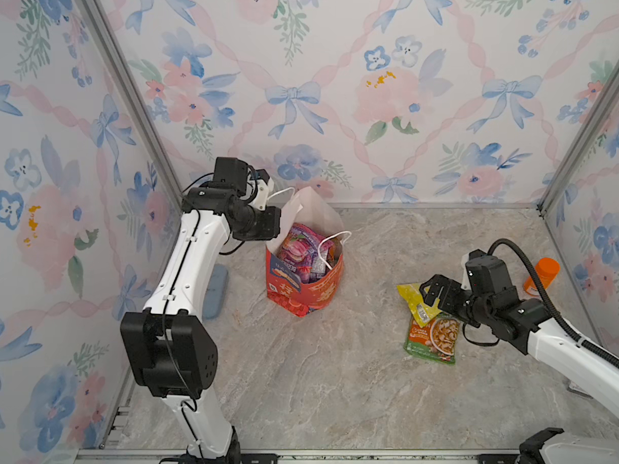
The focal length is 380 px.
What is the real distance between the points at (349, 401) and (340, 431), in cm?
6.4
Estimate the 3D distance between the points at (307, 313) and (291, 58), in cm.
63.3
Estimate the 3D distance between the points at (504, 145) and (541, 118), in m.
0.11
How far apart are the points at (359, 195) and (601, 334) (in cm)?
78.4
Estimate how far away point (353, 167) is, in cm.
116.2
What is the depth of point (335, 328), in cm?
96.0
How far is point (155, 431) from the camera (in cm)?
80.9
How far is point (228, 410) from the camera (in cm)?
83.3
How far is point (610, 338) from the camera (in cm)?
97.5
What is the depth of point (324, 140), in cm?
108.2
